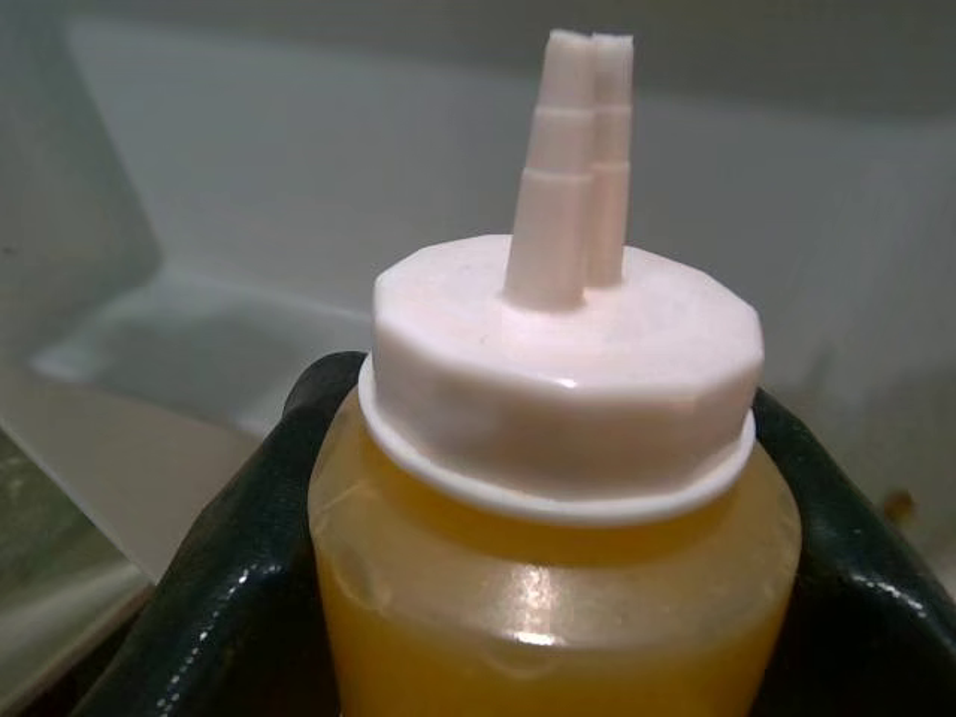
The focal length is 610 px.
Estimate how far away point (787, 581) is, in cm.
5.7
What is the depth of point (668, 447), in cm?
5.4
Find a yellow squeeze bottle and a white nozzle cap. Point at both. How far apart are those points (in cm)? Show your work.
Yellow squeeze bottle: at (510, 496), depth ≈ 5.4 cm
White nozzle cap: at (519, 426), depth ≈ 5.2 cm
Offset in the image plane ≈ 0.6 cm
Depth offset = 5.4 − 5.2 = 0.2 cm
Distance = √(offset in the image plane² + depth offset²) = √(0.6² + 0.2²) = 0.6 cm
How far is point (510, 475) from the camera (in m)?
0.05
